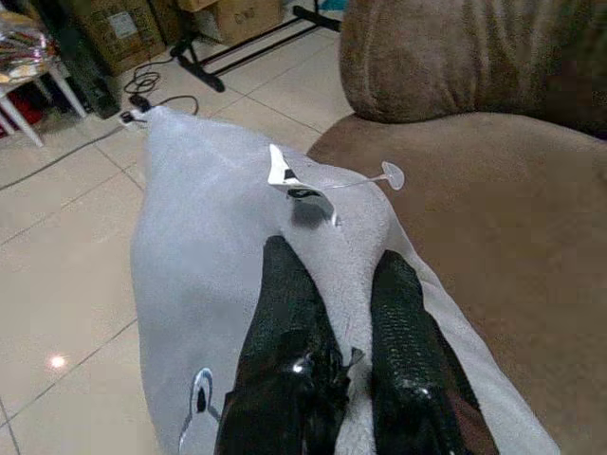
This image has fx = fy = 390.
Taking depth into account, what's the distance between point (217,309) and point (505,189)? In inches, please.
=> 19.9 in
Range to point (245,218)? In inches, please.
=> The depth is 5.0 in.
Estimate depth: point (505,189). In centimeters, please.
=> Point (505,189) sits about 52.7 cm away.
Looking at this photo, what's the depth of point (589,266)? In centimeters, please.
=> I'd say 43.7 cm.
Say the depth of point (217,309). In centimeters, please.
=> Estimated at 12.9 cm.
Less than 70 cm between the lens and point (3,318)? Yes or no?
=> no
